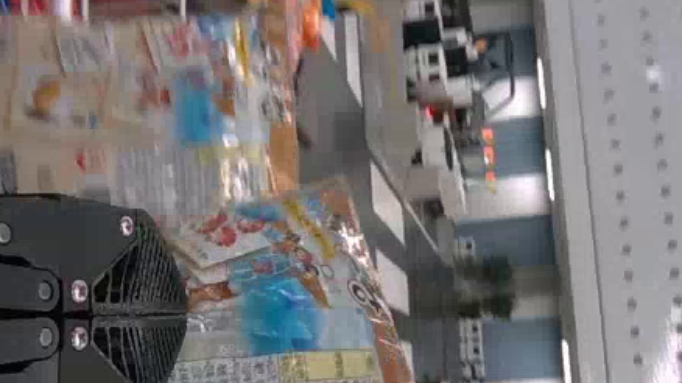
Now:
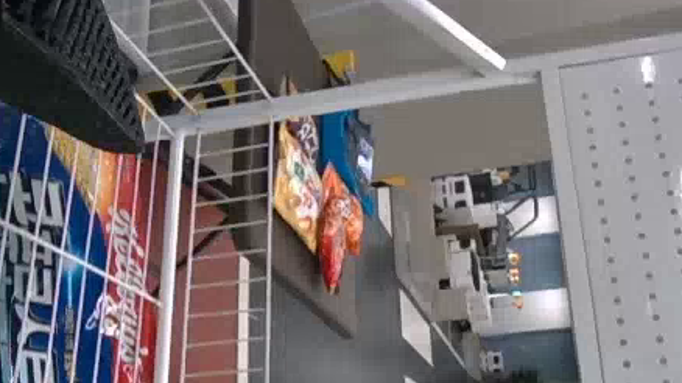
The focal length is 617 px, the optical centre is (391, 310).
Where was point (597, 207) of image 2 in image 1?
out of view
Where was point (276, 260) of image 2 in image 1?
hidden
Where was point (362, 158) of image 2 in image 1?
out of view
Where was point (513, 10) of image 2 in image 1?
out of view
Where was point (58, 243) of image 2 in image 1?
out of view
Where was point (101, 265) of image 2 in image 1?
out of view
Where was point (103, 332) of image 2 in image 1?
out of view
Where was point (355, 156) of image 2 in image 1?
out of view
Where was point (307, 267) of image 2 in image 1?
hidden
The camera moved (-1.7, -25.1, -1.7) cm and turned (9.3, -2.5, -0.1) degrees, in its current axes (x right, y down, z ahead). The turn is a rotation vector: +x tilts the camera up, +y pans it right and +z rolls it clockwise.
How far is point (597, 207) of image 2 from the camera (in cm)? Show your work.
In image 1: out of view, so can't triangulate
Depth ≈ 47.3 cm
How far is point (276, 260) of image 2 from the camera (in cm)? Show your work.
In image 1: hidden, so can't triangulate
Depth ≈ 129.5 cm
